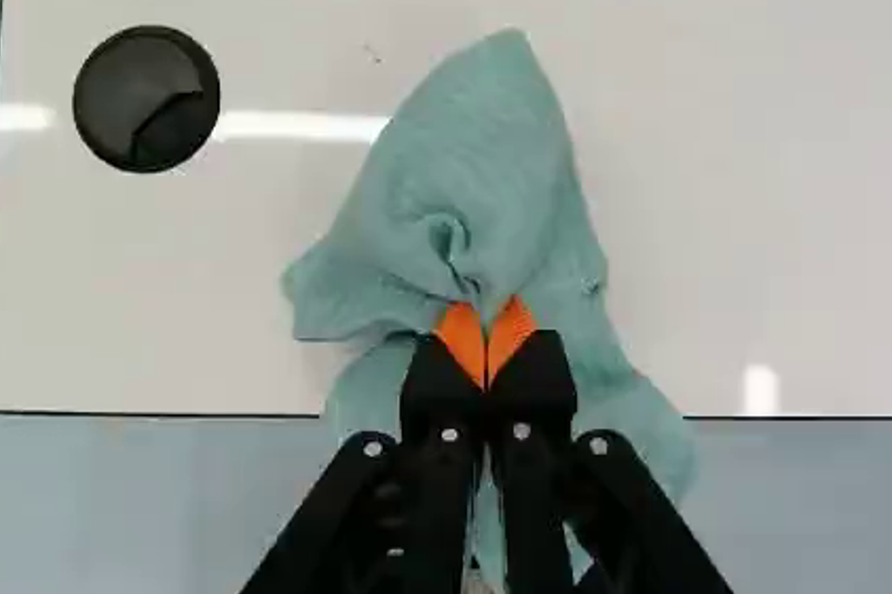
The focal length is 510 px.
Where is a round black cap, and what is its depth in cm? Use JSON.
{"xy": [146, 98], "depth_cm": 30.5}
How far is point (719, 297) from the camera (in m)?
0.296
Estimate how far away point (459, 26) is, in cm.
30.6
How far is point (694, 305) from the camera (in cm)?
29.6
